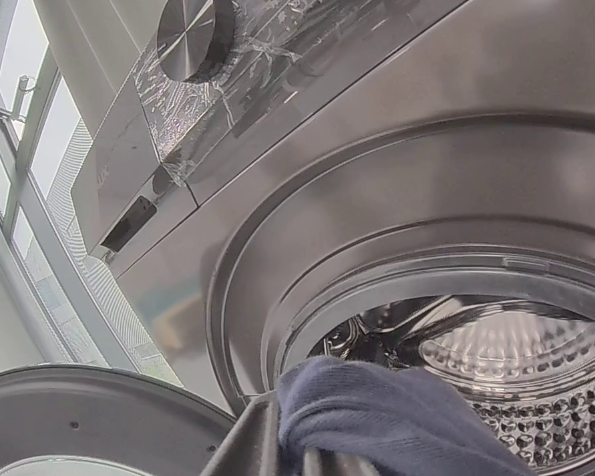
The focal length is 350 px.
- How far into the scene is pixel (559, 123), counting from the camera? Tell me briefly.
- Roughly 11.9 centimetres.
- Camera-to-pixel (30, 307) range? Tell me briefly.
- It's about 282.1 centimetres away.
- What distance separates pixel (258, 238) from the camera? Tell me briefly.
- Looks like 23.6 centimetres.
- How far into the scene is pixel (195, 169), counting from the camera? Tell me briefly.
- I'd estimate 22.3 centimetres.
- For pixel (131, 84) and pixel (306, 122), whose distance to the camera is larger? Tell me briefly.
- Farther: pixel (131, 84)
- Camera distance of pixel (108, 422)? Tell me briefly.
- Maybe 27.0 centimetres.
